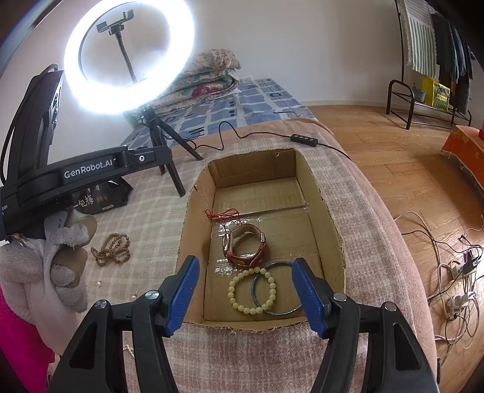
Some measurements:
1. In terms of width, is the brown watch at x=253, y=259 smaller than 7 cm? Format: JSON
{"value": true}
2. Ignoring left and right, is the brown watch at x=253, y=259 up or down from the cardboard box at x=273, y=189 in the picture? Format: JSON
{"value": "down"}
